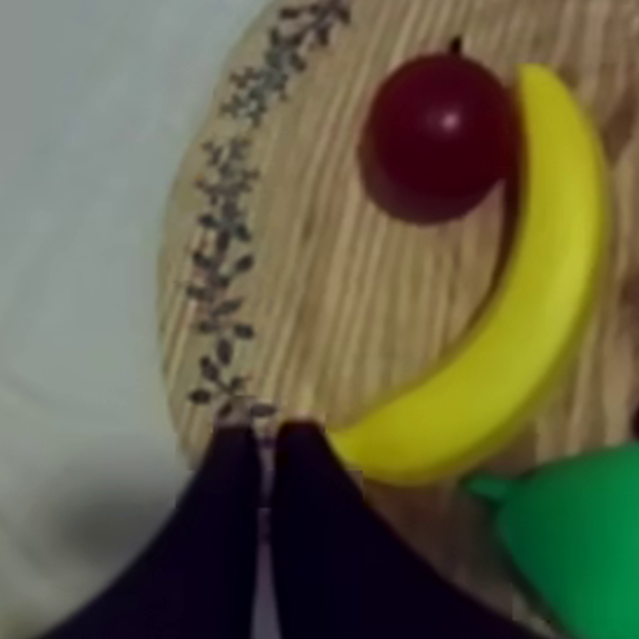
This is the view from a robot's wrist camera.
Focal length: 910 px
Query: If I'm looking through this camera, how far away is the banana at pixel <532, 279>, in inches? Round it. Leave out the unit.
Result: 11
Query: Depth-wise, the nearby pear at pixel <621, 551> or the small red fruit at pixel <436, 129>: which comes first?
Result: nearby pear
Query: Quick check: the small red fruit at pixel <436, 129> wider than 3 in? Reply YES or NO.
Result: NO
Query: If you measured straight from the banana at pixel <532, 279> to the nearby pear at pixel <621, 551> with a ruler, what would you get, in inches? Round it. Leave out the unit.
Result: 4
